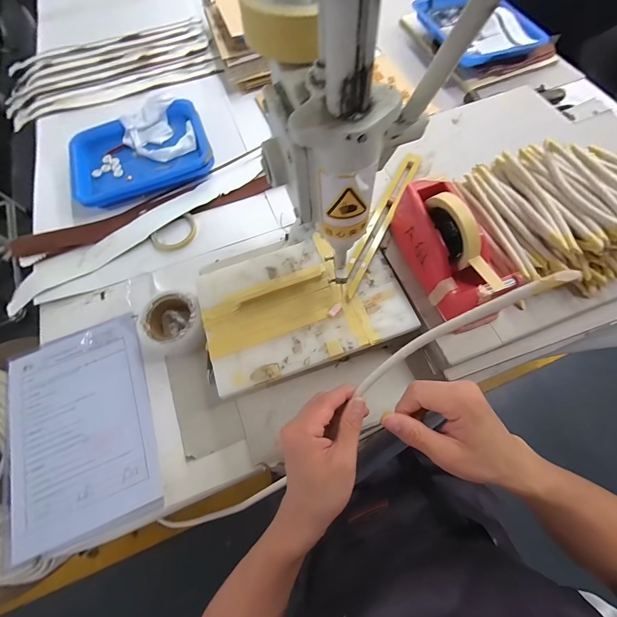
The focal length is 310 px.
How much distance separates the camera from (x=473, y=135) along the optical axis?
1.941ft

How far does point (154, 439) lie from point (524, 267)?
56.8cm

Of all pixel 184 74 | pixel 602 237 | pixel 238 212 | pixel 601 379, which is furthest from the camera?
pixel 601 379

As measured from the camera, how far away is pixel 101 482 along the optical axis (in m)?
0.430

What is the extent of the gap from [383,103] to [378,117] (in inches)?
0.57

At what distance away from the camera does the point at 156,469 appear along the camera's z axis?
0.439 meters

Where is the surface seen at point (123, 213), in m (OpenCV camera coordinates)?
(-0.379, -0.194, 0.630)

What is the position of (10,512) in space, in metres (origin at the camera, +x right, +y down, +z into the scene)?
(-0.405, 0.277, 0.419)

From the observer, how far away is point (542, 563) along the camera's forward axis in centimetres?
47.7

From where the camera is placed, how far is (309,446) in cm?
27.7

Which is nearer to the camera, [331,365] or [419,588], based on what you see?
[419,588]

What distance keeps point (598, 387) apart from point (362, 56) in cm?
123.0

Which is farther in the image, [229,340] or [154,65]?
[154,65]

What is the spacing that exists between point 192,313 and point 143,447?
207mm

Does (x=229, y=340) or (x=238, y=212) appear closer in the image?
(x=229, y=340)

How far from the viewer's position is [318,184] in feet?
0.911

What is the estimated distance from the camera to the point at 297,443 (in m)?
0.283

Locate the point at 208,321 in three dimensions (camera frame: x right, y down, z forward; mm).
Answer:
(-149, 19, 460)

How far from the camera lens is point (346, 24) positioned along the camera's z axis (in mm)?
175

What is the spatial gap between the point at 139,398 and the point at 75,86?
83.2cm

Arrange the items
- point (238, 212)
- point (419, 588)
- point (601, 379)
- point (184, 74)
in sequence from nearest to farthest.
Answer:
1. point (419, 588)
2. point (238, 212)
3. point (184, 74)
4. point (601, 379)

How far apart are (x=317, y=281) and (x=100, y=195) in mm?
504

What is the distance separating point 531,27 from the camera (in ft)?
2.244
